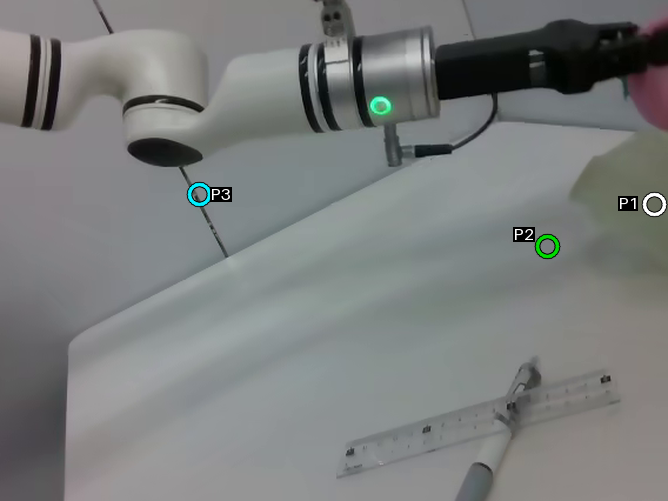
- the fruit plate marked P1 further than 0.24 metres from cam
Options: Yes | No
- Yes
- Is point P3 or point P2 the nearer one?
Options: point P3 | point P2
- point P2
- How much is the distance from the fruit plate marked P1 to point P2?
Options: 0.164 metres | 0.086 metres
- 0.086 metres
